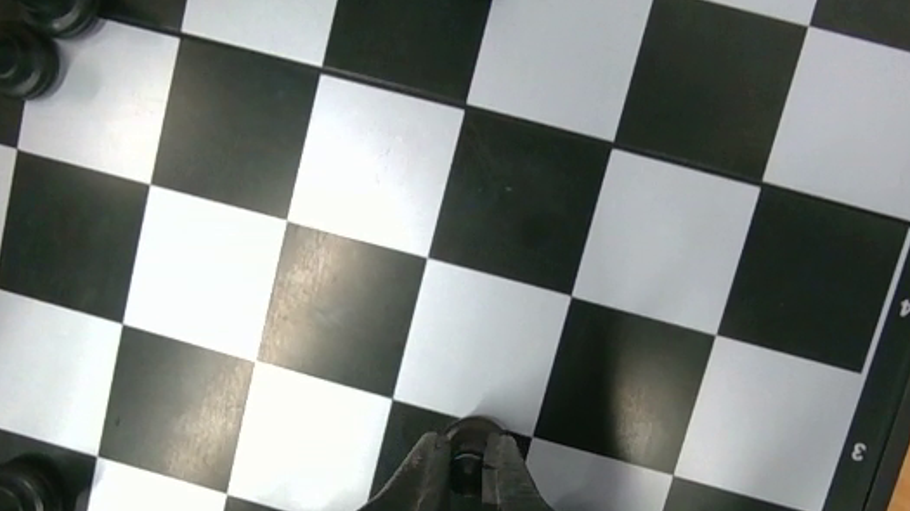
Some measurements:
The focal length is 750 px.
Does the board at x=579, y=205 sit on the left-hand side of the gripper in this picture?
No.

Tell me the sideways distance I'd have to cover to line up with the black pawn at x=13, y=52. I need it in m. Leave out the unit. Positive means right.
-0.094

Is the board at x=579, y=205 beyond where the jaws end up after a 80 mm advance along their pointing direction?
No.

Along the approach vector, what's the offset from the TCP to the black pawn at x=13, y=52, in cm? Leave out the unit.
6.4

